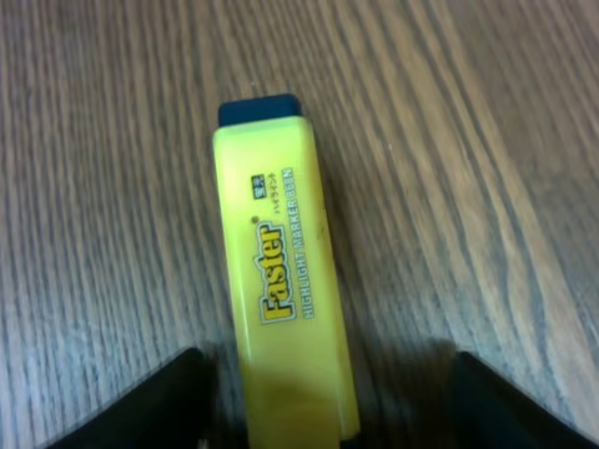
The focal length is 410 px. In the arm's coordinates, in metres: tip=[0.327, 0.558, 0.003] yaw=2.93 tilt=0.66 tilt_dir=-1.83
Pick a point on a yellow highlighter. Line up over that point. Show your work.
Yellow highlighter: pixel (281, 270)
Going straight down, the gripper lands at: (331, 371)
Offset right in the picture: about -0.012 m
Offset up in the picture: about 0.022 m
Picture right, in the arm's axes = (cos(yaw), sin(yaw)) = (cos(2.93), sin(2.93)) = (-0.978, 0.210)
Picture up, in the arm's axes = (-sin(yaw), cos(yaw)) = (-0.210, -0.978)
Move = offset right * picture right + offset up * picture up = -0.012 * (-0.978, 0.210) + 0.022 * (-0.210, -0.978) = (0.007, -0.024) m
Goal = tip + move = (0.327, 0.558) + (0.007, -0.024) = (0.334, 0.534) m
Distance to move = sqrt(0.007^2 + (-0.024)^2) = 0.025 m
Lined up to begin with (within 0.02 m)? 0.025 >= 0.02, so no
